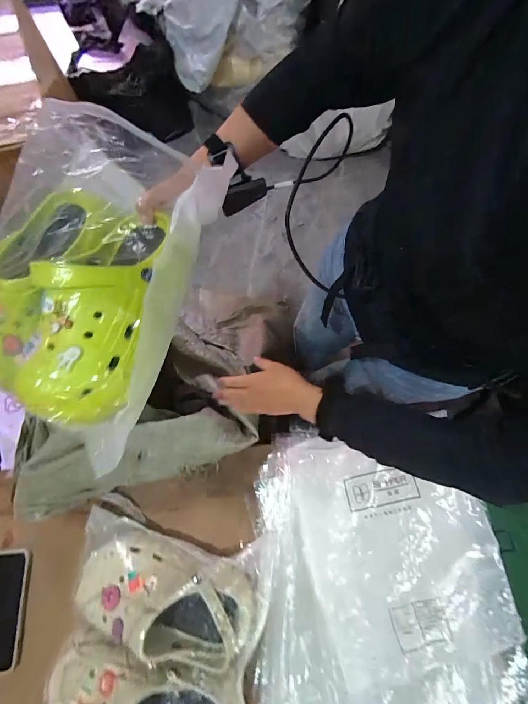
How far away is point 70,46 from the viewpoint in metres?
1.50

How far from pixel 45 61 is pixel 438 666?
1.72 meters

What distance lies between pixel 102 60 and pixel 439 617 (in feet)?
6.32

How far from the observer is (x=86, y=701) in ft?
1.56

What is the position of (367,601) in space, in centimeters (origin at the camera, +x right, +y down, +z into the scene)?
(15.6, 37.1, 53.8)

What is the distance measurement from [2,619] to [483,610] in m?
0.74

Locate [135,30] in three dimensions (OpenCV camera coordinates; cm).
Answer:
(-50.6, -126.0, 110.4)

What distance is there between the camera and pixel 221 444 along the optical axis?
0.58 m

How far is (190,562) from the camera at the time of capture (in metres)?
0.55

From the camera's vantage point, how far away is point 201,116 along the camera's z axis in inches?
53.04

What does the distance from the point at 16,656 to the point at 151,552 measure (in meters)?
0.26

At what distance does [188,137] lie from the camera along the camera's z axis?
143.3cm

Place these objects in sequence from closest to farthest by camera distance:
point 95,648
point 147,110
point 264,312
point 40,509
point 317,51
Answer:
1. point 317,51
2. point 95,648
3. point 40,509
4. point 264,312
5. point 147,110

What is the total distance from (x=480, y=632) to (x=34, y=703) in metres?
0.67

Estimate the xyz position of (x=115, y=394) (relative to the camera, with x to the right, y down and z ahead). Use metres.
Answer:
(-0.156, 0.042, 0.340)

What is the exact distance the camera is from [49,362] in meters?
0.31

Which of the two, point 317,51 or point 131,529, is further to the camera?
point 131,529

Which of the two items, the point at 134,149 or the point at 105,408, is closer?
the point at 134,149

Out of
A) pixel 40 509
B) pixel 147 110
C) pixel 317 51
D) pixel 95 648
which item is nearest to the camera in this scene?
pixel 317 51

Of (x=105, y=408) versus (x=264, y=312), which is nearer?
(x=105, y=408)

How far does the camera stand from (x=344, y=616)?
529mm

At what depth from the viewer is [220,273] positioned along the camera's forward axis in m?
1.41

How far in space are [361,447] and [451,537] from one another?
265mm
